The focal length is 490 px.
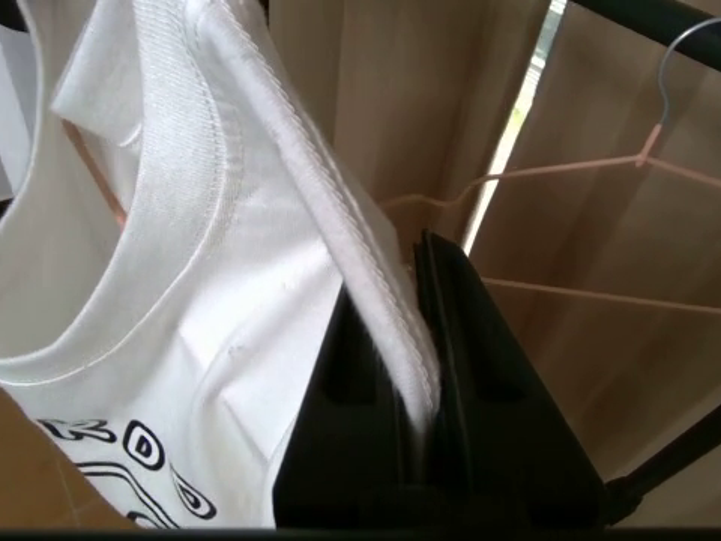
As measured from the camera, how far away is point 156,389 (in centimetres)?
20.9

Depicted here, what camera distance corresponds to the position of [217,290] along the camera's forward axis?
18.3cm

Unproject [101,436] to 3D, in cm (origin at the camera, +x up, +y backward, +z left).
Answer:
(-8.1, -23.4, 12.6)

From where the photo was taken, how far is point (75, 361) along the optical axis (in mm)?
202

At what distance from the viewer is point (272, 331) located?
167 mm

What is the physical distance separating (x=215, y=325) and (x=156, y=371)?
4.4 cm

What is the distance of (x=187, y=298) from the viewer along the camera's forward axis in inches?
7.45

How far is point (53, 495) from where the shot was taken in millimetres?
1071

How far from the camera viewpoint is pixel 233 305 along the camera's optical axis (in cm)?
18.0

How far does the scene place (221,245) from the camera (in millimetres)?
174

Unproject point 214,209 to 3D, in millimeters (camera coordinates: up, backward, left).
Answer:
(21, -166, 50)

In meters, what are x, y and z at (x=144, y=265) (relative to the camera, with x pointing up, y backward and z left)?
(0.002, -0.182, 0.081)

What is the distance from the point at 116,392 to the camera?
21.5 centimetres
